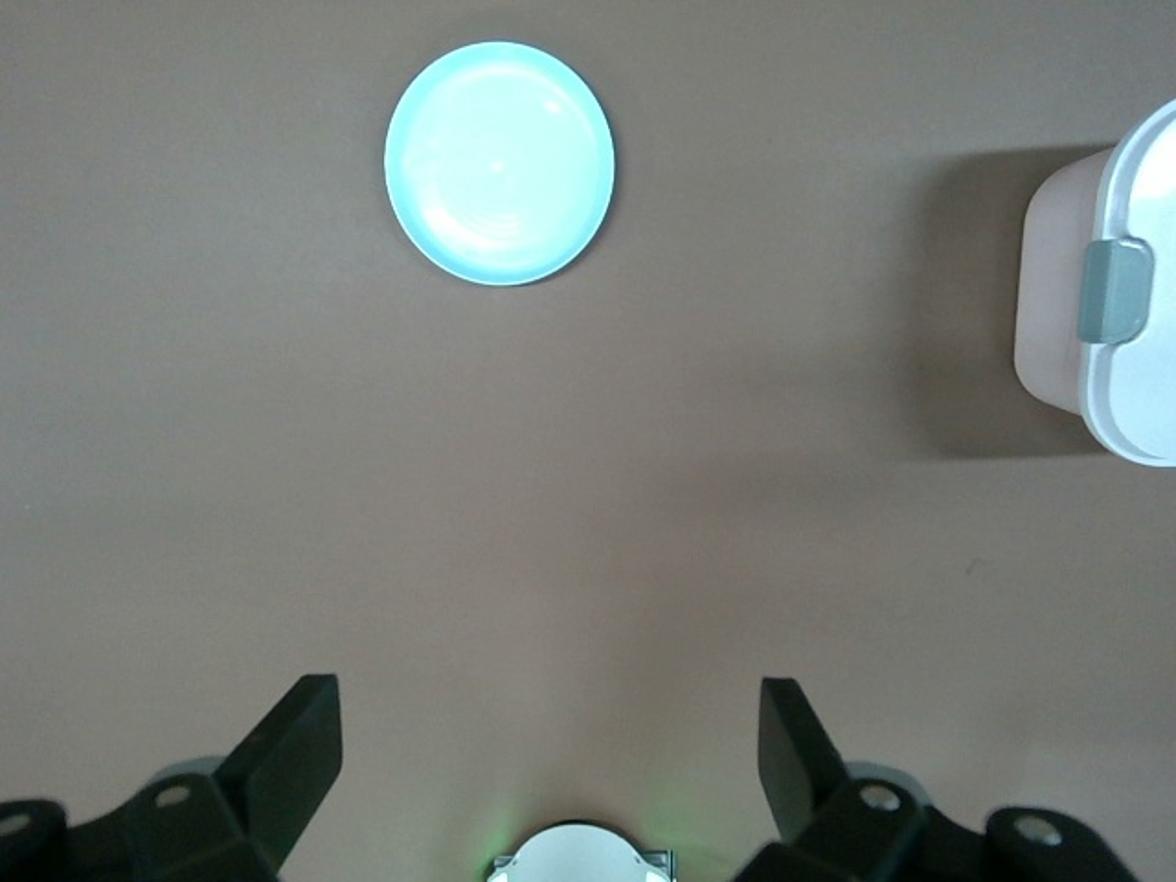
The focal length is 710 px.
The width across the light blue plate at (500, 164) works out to 0.186 metres.
